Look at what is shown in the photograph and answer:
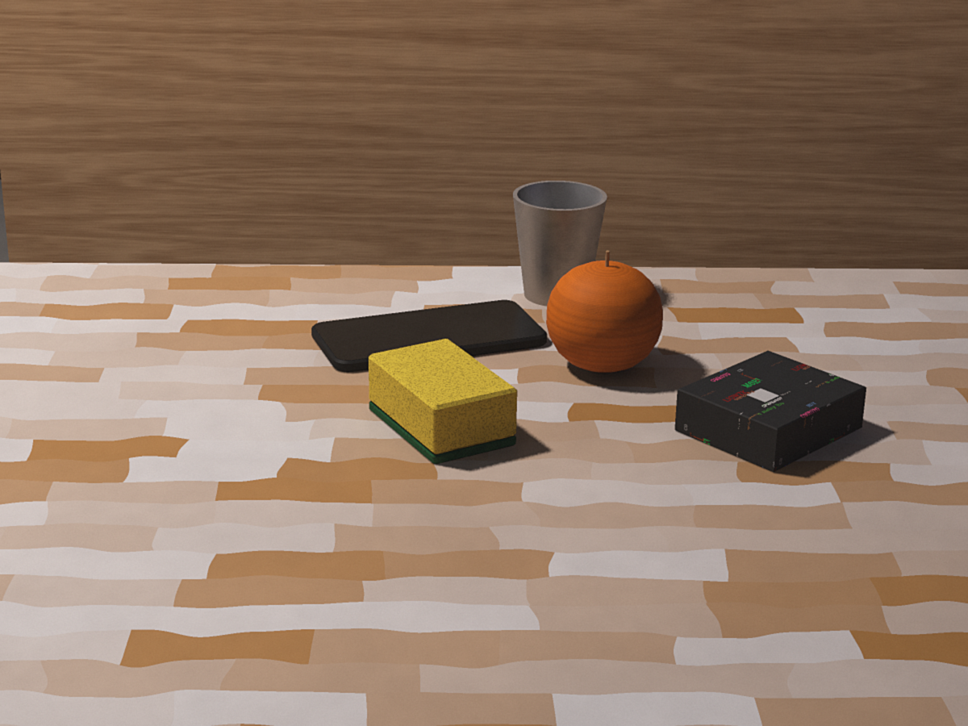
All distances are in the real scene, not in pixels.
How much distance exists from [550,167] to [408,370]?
0.597 m

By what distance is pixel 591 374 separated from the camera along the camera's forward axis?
3.816 ft

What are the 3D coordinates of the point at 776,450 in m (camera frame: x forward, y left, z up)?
(1.034, -0.169, -0.051)

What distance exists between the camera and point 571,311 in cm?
113.2

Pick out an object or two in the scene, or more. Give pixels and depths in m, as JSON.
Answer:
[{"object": "phone", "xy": [429, 325], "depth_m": 1.213}, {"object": "sponge", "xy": [442, 400], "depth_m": 1.034}]

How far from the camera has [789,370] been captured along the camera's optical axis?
1104 mm

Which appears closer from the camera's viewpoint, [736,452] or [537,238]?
[736,452]

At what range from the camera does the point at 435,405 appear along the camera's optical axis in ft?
3.374

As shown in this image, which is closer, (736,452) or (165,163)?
(736,452)

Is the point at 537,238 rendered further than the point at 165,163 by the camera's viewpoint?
No

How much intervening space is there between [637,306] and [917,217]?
24.33 inches

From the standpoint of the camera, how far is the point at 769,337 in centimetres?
122.5

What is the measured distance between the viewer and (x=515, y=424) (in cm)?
106.1

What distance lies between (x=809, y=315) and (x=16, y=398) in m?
0.544

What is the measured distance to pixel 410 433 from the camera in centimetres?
106.5

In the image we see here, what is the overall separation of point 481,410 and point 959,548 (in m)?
0.279

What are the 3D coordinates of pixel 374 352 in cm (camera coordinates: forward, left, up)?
(117.0, 7.1, 0.7)

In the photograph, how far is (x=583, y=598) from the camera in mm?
908
